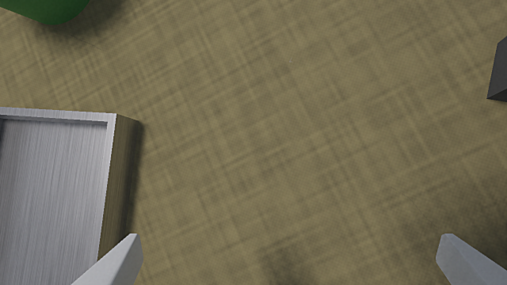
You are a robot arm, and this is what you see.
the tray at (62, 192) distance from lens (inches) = 8.7
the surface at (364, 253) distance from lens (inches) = 7.2
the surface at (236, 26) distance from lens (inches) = 8.3
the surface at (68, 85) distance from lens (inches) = 9.2
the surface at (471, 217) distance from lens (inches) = 6.8
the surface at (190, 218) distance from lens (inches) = 8.1
